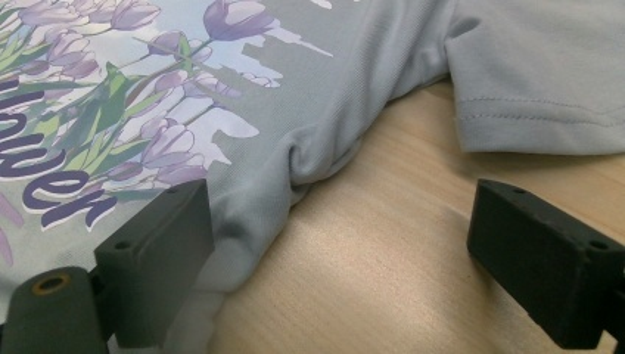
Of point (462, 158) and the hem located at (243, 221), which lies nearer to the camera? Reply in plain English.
Comparing point (462, 158) and the hem located at (243, 221), the smaller distance from the camera belongs to the hem located at (243, 221).
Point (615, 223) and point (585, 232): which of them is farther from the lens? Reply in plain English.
Between point (615, 223) and point (585, 232), the object deeper in the scene is point (615, 223).
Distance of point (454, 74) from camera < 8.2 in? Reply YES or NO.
YES
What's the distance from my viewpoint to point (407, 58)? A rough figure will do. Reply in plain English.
Along the camera's viewing axis, point (407, 58) is 5 in out.
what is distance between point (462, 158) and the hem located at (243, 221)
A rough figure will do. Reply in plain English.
Measured in 3D, the distance from point (462, 158) to the hem located at (243, 221) is 3 in.
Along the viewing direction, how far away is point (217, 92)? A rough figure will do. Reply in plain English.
The camera sees point (217, 92) at a depth of 5 in.
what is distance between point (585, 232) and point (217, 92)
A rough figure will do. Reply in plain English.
The direct distance between point (585, 232) and point (217, 92) works out to 5 in.
